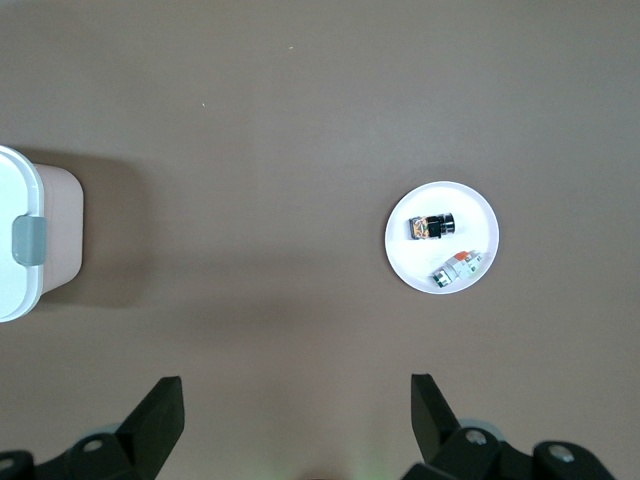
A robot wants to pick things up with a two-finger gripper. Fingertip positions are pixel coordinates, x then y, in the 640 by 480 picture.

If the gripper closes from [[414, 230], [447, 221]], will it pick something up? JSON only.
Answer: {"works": false, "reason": "too_narrow"}

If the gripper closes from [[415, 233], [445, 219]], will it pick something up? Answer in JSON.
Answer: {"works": false, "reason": "too_narrow"}

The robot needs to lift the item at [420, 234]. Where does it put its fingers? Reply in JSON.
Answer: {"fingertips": [[428, 209], [433, 242]]}

